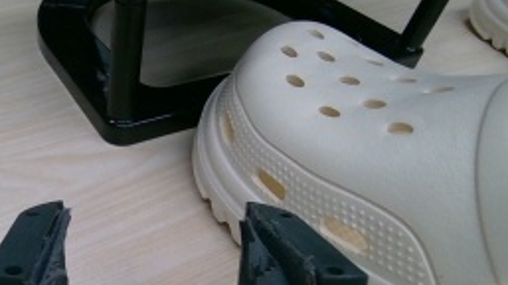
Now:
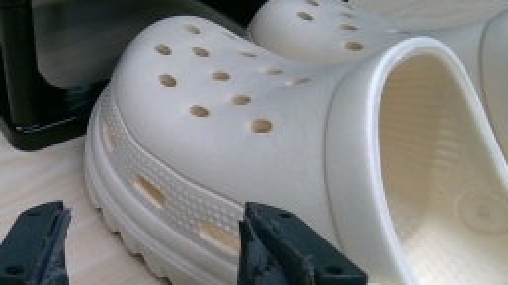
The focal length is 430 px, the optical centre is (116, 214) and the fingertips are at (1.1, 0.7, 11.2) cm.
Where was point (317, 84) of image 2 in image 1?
[464, 92]
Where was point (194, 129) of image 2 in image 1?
[325, 128]
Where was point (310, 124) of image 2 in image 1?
[460, 130]
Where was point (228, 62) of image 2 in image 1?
[355, 68]
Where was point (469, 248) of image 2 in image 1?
out of view
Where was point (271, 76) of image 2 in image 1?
[405, 83]
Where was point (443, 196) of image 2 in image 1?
out of view
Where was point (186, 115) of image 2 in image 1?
[316, 114]
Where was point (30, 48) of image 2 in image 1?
[138, 45]
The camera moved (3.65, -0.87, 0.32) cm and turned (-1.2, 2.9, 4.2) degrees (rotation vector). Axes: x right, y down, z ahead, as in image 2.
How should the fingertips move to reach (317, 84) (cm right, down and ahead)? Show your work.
Same point in image 1: (464, 92)
Lens distortion: small
Without the rotation = (464, 92) rotated by (1.2, -2.9, -4.2) degrees = (422, 63)
Disparity in x = 422 - 317 = 105 px
Pixels from centre = 422 - 116 = 306 px
Depth = (focal length × move right - pixels from centre × move ahead) / disparity = (430 × 3.65 - 306 × 0.32) / 105 = (1569.5 - 97.92) / 105 = 1471.58 / 105 = 14.0 cm
Right of the camera = (x - centre x) × depth / focal length = (317 - 116) × 14.0 / 430 = 6.5 cm
Down from the camera = (y - centre y) × depth / focal length = (84 - 214) × 14.0 / 430 = -4.2 cm
Offset = (right, down, depth) - fingertips = (6.5, -4.2, 14.0) - (1.1, 0.7, 11.2) = (5.4, -4.9, 2.8) cm
Between the fingers? no
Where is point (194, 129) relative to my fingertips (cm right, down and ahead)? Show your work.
Same point in image 1: (325, 128)
Lens distortion: small
Without the rotation = (325, 128) rotated by (1.2, -2.9, -4.2) degrees = (293, 107)
Disparity in x = 293 - 194 = 99 px
Pixels from centre = 293 - 116 = 177 px
Depth = (focal length × move right - pixels from centre × move ahead) / disparity = (430 × 3.65 - 177 × 0.32) / 99 = (1569.5 - 56.64) / 99 = 1512.86 / 99 = 15.3 cm
Right of the camera = (x - centre x) × depth / focal length = (194 - 116) × 15.3 / 430 = 2.8 cm
Down from the camera = (y - centre y) × depth / focal length = (129 - 214) × 15.3 / 430 = -3.0 cm
Offset = (right, down, depth) - fingertips = (2.8, -3.0, 15.3) - (1.1, 0.7, 11.2) = (1.7, -3.7, 4.1) cm
Between the fingers? no
